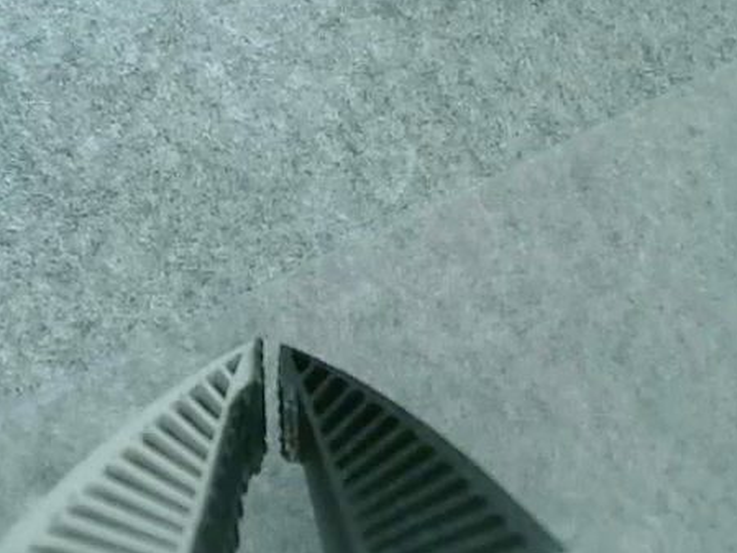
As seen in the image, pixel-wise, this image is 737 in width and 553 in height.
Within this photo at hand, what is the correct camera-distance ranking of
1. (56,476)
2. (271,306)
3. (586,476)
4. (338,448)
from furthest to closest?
(586,476)
(271,306)
(56,476)
(338,448)

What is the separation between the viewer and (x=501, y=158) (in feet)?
0.873

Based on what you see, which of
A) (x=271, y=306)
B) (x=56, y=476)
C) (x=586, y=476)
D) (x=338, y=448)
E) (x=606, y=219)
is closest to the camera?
(x=338, y=448)

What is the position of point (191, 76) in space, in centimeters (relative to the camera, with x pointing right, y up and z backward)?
(-5.5, 6.2, -22.5)

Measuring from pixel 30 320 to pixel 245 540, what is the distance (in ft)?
0.268

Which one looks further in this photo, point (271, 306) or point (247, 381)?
point (271, 306)

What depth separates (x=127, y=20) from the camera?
0.221 metres

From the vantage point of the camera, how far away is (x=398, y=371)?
0.755 feet

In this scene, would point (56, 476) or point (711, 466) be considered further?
point (711, 466)

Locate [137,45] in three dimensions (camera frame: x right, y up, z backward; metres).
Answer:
(-0.071, 0.071, -0.221)

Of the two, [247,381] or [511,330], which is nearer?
[247,381]

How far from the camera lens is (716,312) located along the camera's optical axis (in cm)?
28.8

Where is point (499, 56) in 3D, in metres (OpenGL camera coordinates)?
(0.049, 0.082, -0.277)

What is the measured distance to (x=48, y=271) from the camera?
0.196 metres

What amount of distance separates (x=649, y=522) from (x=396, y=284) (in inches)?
4.52

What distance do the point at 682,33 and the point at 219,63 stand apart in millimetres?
204

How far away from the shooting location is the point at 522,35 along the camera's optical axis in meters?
0.285

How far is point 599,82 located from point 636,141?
0.027 metres

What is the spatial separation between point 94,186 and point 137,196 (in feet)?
0.039

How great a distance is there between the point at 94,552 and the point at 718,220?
0.281 meters

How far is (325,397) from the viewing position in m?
0.119

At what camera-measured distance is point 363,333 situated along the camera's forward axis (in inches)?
9.00

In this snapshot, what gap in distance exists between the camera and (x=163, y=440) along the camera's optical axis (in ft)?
0.329
